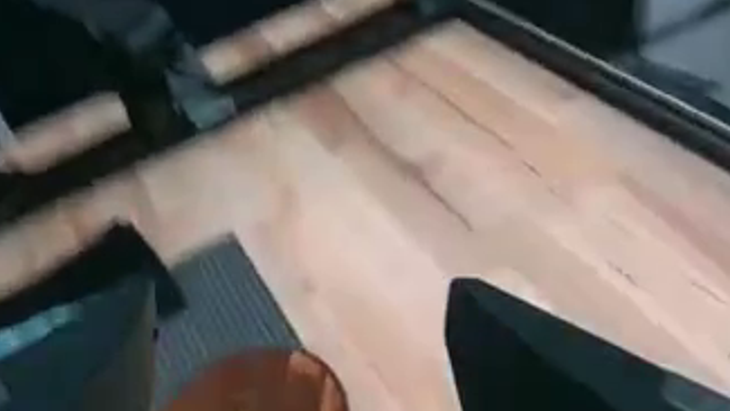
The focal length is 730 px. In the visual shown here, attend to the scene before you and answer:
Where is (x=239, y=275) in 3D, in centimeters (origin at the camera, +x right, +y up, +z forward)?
(-11.0, -6.0, 62.6)

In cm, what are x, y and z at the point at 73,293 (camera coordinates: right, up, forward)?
(-26.6, -8.1, 63.2)

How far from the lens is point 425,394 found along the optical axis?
50.9 centimetres

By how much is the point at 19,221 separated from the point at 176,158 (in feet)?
0.618

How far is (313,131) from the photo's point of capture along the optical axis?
76.7 centimetres

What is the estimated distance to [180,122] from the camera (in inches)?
30.77

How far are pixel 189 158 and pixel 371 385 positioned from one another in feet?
1.206

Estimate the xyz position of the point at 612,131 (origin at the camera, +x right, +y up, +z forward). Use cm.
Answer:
(20.7, 6.5, 67.3)

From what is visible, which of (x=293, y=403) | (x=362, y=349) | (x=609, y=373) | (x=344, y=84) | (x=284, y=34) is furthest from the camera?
(x=284, y=34)

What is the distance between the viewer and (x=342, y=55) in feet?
2.798

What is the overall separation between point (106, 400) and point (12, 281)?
2.245 ft

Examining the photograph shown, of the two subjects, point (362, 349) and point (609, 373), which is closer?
point (609, 373)

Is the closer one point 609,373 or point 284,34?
point 609,373

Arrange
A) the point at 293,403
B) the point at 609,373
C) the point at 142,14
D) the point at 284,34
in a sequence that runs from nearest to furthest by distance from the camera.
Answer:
the point at 609,373 → the point at 293,403 → the point at 142,14 → the point at 284,34

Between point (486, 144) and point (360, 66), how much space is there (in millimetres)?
218

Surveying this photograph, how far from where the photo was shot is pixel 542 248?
0.588 meters

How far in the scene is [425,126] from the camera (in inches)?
28.85

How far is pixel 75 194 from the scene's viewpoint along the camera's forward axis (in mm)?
762

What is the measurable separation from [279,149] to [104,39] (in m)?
0.210

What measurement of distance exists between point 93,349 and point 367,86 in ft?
2.472

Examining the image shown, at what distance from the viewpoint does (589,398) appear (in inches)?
3.00

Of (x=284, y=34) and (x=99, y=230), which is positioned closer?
(x=99, y=230)

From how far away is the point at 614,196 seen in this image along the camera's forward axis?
0.615 meters
